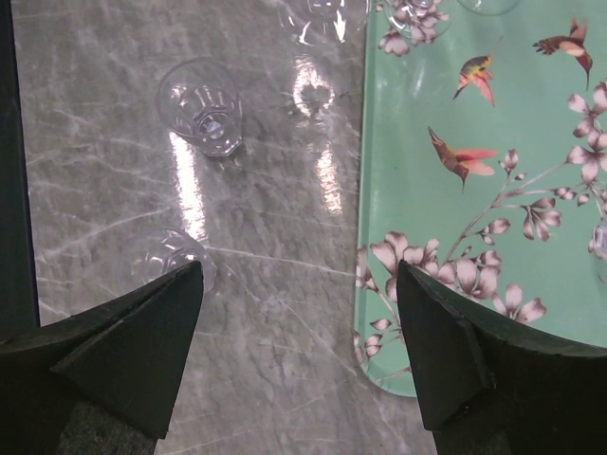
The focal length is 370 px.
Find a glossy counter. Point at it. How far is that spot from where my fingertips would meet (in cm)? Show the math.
Where the fingertips would meet: at (297, 272), depth ≈ 14.9 cm
Glossy counter: at (275, 237), depth ≈ 34.0 cm
Forward = object depth − fingertip depth = 34.0 − 14.9 = 19.1 cm
Right of the fingertips ≈ -2.7 cm
Down from the fingertips ≈ -0.8 cm
Straight-line distance = √(forward² + right² + down²) = √(19.1² + (-2.7)² + (-0.8)²) = 19.3 cm
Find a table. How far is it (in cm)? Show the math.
Position in the image: (266, 190)
Opposite edges: (33, 244), (356, 215)
Apparent size = √((356 − 33)² + (244 − 215)²) = 324 px
True size ≈ 29.6 cm
Depth = focal length × true size / apparent size = 370 × 29.6 / 324 = 33.8 cm
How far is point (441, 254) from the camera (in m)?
0.334
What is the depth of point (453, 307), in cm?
9.5
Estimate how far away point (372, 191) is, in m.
0.342
